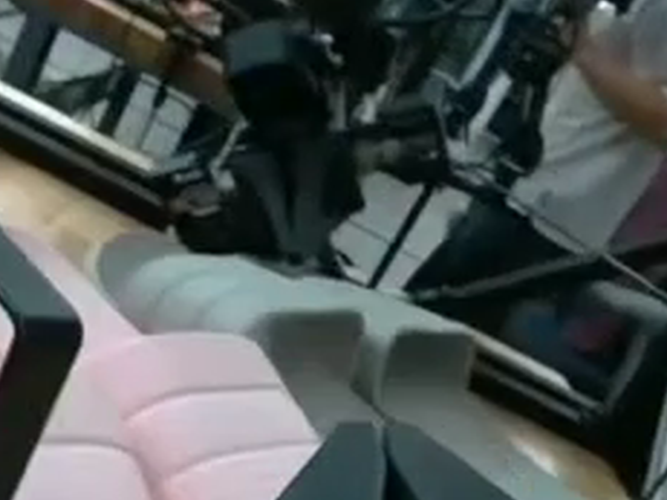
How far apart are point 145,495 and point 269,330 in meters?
0.15

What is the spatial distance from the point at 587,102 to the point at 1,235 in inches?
69.50

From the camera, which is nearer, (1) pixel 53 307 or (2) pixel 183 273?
(1) pixel 53 307

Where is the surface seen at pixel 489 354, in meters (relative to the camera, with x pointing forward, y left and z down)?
(0.843, -0.140, 0.094)

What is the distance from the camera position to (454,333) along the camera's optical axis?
0.50 metres

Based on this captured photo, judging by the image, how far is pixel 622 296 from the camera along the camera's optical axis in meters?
0.78

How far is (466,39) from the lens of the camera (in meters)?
0.65

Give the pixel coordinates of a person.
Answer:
[648, 27]

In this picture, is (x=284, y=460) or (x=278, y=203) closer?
(x=284, y=460)

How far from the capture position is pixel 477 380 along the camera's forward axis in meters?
0.79

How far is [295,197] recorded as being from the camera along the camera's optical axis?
2.053ft

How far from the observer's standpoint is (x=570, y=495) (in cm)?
46.9

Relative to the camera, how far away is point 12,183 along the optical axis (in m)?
0.68

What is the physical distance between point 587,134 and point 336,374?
148.1 centimetres

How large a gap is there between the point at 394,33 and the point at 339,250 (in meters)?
0.15

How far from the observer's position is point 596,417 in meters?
0.80

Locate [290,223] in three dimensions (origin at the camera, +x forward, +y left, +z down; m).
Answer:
(0.631, 0.030, -0.017)
